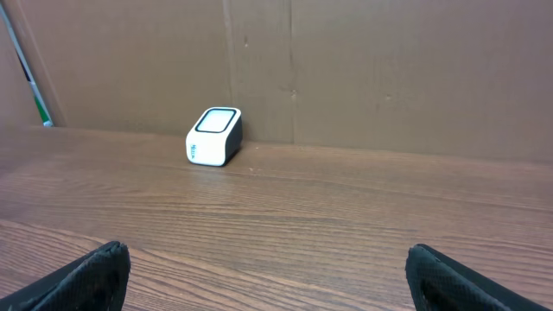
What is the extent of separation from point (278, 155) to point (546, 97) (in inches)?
18.99

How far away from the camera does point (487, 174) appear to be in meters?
0.490

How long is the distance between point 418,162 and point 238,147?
1.212 feet

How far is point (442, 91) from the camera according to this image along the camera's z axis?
0.517m

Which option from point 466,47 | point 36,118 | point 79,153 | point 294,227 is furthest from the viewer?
point 36,118

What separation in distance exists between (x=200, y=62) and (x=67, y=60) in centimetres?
44.3

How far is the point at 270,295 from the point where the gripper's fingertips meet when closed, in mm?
228

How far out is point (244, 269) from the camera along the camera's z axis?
32.4cm

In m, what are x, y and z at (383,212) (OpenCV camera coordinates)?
(0.159, 0.085, 0.406)

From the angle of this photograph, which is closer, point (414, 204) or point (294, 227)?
point (294, 227)

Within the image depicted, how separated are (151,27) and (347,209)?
1.958ft

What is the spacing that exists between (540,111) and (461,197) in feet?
0.756

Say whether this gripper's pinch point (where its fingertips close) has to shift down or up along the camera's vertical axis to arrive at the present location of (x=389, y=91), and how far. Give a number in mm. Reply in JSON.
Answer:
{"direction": "up", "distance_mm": 158}

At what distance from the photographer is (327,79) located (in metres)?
0.573

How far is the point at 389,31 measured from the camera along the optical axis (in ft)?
1.650

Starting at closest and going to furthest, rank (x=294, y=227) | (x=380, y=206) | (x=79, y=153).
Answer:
(x=294, y=227) < (x=380, y=206) < (x=79, y=153)

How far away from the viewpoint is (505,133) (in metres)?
0.514

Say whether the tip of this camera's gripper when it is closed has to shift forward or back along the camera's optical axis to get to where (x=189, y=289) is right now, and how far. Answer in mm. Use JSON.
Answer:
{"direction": "forward", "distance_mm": 209}

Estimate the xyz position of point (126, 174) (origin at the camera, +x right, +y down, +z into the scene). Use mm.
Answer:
(-294, 41, 555)

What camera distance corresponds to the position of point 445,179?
1.581 feet

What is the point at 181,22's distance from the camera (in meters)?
0.623

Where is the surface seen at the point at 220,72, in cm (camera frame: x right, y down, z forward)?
(-12.2, -18.6, 64.2)

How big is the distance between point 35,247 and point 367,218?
0.458m

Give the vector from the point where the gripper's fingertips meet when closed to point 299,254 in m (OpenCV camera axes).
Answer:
(0.031, 0.088, 0.248)

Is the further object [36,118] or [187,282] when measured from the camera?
[36,118]

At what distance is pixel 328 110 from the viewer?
598 mm
